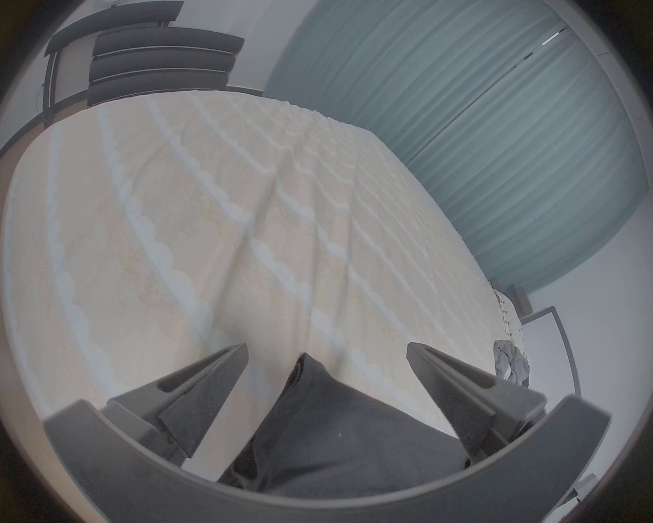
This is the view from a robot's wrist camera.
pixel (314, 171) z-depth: 28 cm.
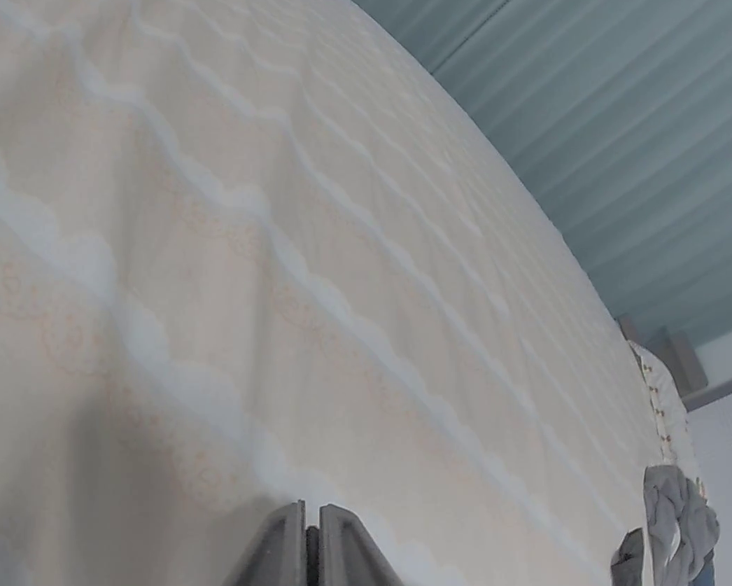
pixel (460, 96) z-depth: 118 cm.
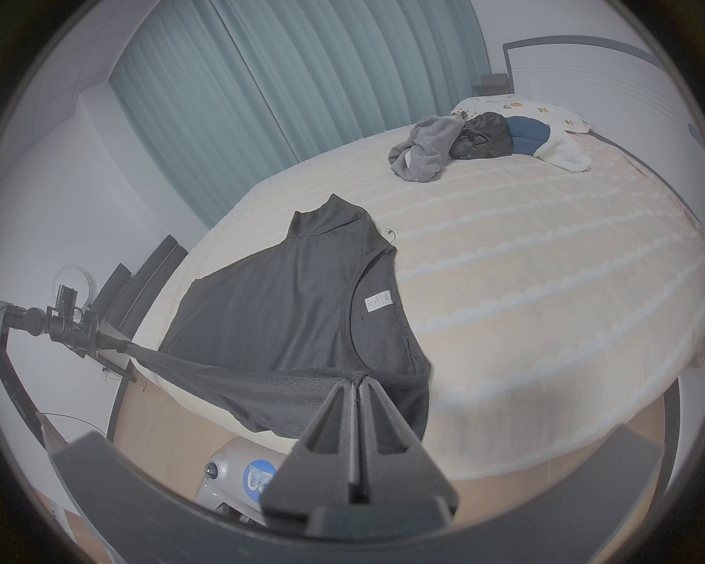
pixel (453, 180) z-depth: 36 cm.
